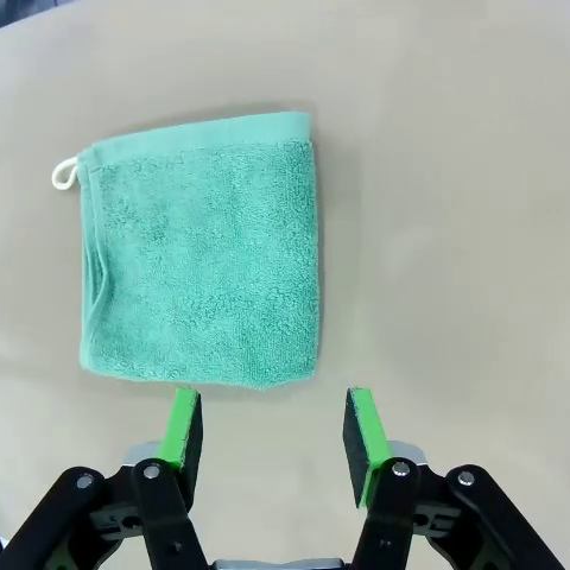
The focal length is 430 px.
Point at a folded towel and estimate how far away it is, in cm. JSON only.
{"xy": [198, 282], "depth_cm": 30.3}
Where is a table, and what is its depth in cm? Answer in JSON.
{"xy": [475, 215], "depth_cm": 26.0}
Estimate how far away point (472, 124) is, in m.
0.249
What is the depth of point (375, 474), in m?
0.102
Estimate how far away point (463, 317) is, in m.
0.275
